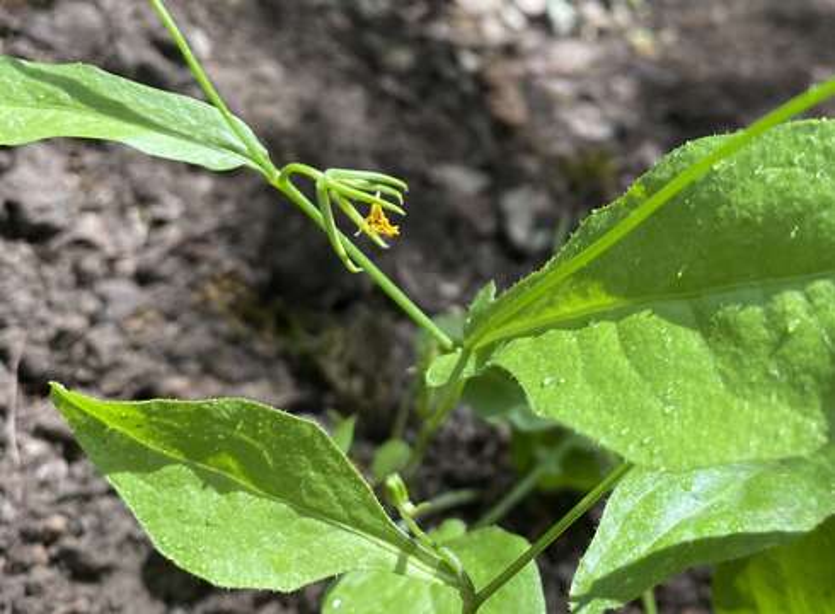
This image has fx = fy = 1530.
(1) Tell me: point (111, 127) or point (109, 207), which is nearer the camera?
Solution: point (111, 127)
(2) The green leaf at (241, 490) is how far from the camera? Round it.
Solution: approx. 20 cm
(3) Which is at less depth: point (737, 251) or point (29, 359)?
Solution: point (737, 251)
(4) Let me check the distance from point (737, 251) to the green leaf at (241, 490). Round it.
Solution: approx. 7 cm
(5) Please give distance of point (29, 359) from point (111, 127). Round it.
Solution: approx. 6 cm
